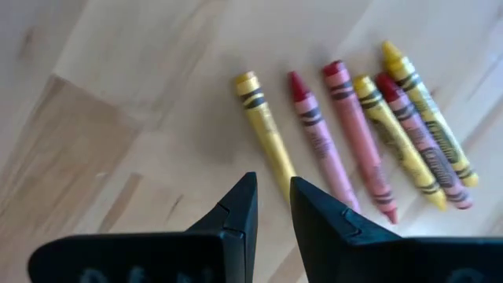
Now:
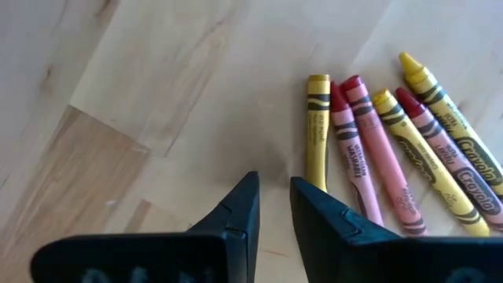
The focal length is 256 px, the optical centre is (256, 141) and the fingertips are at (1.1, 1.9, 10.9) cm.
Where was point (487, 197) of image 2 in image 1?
[447, 173]
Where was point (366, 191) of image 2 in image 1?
[334, 169]
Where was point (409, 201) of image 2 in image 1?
[379, 177]
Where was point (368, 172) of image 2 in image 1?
[335, 153]
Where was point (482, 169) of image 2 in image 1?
[444, 149]
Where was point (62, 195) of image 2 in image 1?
[49, 166]
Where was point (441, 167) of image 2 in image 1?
[410, 147]
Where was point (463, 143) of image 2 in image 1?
[431, 126]
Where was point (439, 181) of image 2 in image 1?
[407, 159]
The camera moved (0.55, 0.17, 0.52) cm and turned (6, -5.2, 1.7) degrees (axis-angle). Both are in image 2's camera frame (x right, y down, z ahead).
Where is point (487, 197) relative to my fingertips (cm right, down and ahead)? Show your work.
Match in image 1: (447, 173)
Lens distortion: small
Without the rotation = (447, 173) rotated by (-6, 5.2, -1.7) degrees = (491, 198)
Disparity in x = 491 - 487 = 4 px, too small to triangulate
Depth: about 11.2 cm
Right of the camera = (x - centre x) * depth / focal length = (487 - 256) * 11.2 / 256 = 10.1 cm
Down from the camera = (y - centre y) * depth / focal length = (197 - 141) * 11.2 / 256 = 2.4 cm
Offset = (right, down, depth) - fingertips = (10.1, 2.4, 11.2) - (1.1, 1.9, 10.9) = (9.0, 0.5, 0.3) cm
Between the fingers? no
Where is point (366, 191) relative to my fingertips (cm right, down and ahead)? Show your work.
Match in image 1: (334, 169)
Lens distortion: small
Without the rotation = (334, 169) rotated by (-6, 5.2, -1.7) degrees = (363, 195)
Disparity in y = 195 - 191 = 4 px, too small to triangulate
Depth: about 10.8 cm
Right of the camera = (x - centre x) * depth / focal length = (366 - 256) * 10.8 / 256 = 4.6 cm
Down from the camera = (y - centre y) * depth / focal length = (191 - 141) * 10.8 / 256 = 2.1 cm
Offset = (right, down, depth) - fingertips = (4.6, 2.1, 10.8) - (1.1, 1.9, 10.9) = (3.5, 0.2, -0.1) cm
Between the fingers? maybe
